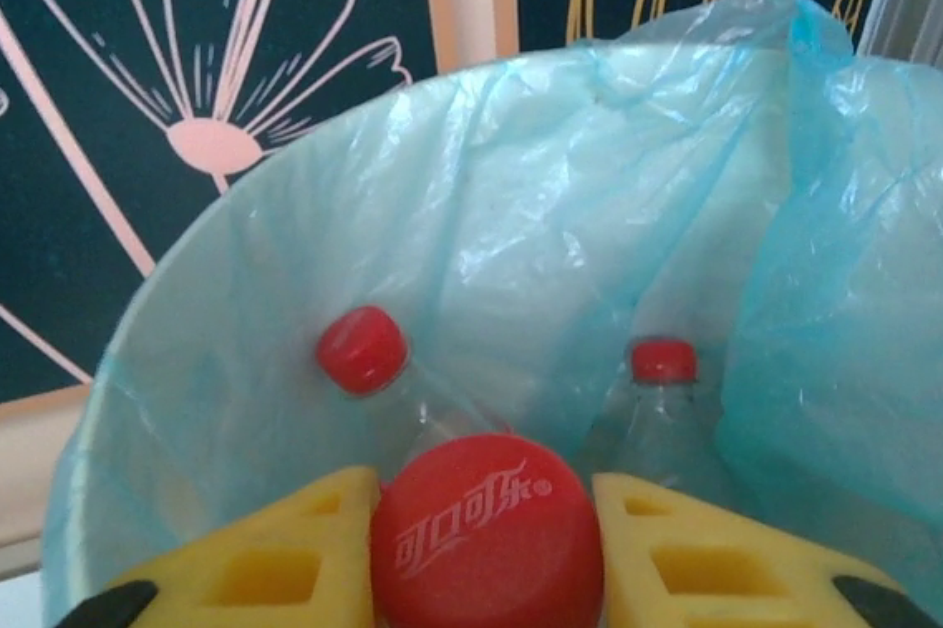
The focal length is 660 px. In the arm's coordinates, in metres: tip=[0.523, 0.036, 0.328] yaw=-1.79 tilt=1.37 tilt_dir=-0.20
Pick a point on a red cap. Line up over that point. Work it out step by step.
Red cap: at (483, 547)
Going straight down, the gripper lands at: (488, 512)
Error right in the image: about 0.000 m
Error up in the image: about -0.013 m
Image right, in the arm's axes = (cos(yaw), sin(yaw)) = (cos(-1.79), sin(-1.79)) = (-0.217, -0.976)
Image up, in the arm's axes = (-sin(yaw), cos(yaw)) = (0.976, -0.217)
Move = error right * image right + error up * image up = 0.000 * (-0.217, -0.976) + (-0.013) * (0.976, -0.217) = (-0.013, 0.003) m
Target = tip + move = (0.523, 0.036) + (-0.013, 0.003) = (0.510, 0.039) m
Length of the move = sqrt((-0.013)^2 + 0.003^2) = 0.013 m
Lined up already (within 0.02 m)? 0.013 < 0.02, so yes
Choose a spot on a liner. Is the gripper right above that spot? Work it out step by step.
Liner: at (607, 198)
Going straight down, the gripper lands at: (488, 512)
Error right in the image: about 0.045 m
Error up in the image: about 0.166 m
Image right, in the arm's axes = (cos(yaw), sin(yaw)) = (cos(-1.79), sin(-1.79)) = (-0.217, -0.976)
Image up, in the arm's axes = (-sin(yaw), cos(yaw)) = (0.976, -0.217)
Move = error right * image right + error up * image up = 0.045 * (-0.217, -0.976) + 0.166 * (0.976, -0.217) = (0.152, -0.080) m
Target = tip + move = (0.523, 0.036) + (0.152, -0.080) = (0.675, -0.044) m
Length of the move = sqrt(0.152^2 + (-0.080)^2) = 0.172 m
Lined up (within 0.02 m)? 0.172 >= 0.02, so no
